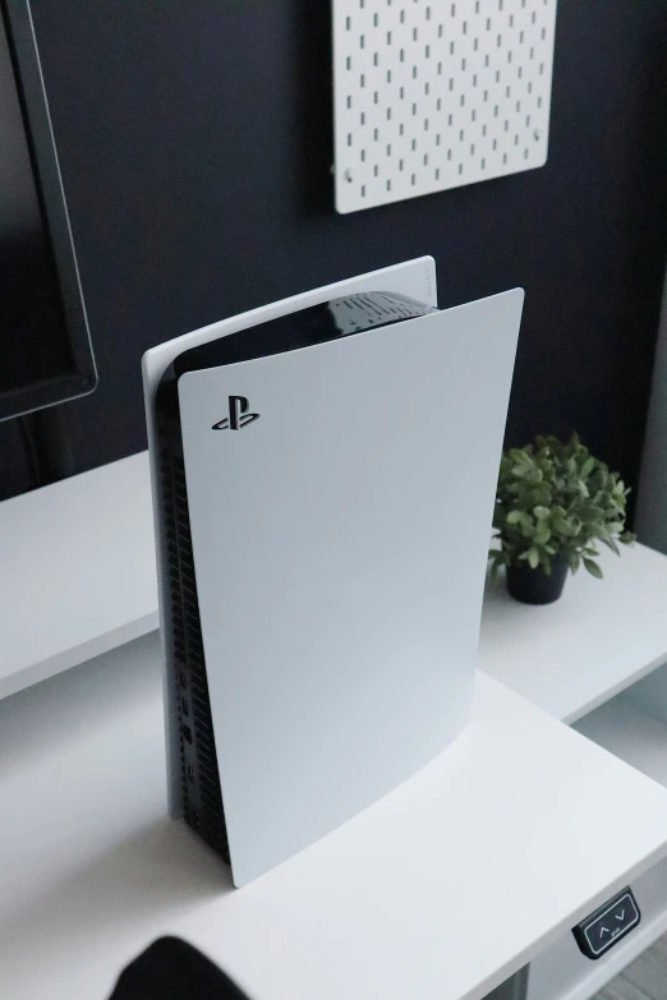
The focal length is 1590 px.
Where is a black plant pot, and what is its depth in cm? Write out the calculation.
Position in the image: (537, 581)
Edge pixels: (507, 589), (566, 575)
Apparent size = sqrt((566 - 507)^2 + (589 - 575)^2) = 61 px
Actual size: about 6.2 cm
Distance from the camera = focal length * actual size / apparent size = 1590 * 6.2 / 61 = 161.6 cm
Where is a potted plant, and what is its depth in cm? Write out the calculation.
Position in the image: (553, 516)
Edge pixels: (525, 603), (578, 437)
Apparent size = sqrt((578 - 525)^2 + (603 - 437)^2) = 174 px
Actual size: about 17.8 cm
Distance from the camera = focal length * actual size / apparent size = 1590 * 17.8 / 174 = 162.7 cm
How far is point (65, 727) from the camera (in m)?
1.331
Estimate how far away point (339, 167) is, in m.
1.622
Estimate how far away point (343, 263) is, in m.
1.749
